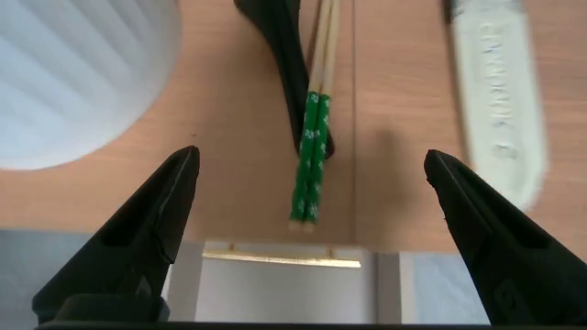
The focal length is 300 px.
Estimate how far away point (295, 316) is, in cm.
50.7
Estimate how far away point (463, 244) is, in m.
0.097
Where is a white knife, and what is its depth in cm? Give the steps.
Position in the image: (499, 92)
Edges: (461, 109), (538, 99)
Size in pixels = √((538 - 461)² + (109 - 99)²) = 78 px
Physical size ≈ 4.5 cm
Depth = focal length · physical size / size in pixels = 300 · 4.5 / 78 = 17.3 cm
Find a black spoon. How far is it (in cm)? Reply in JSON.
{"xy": [282, 55], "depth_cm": 18.2}
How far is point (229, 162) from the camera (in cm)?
18.0
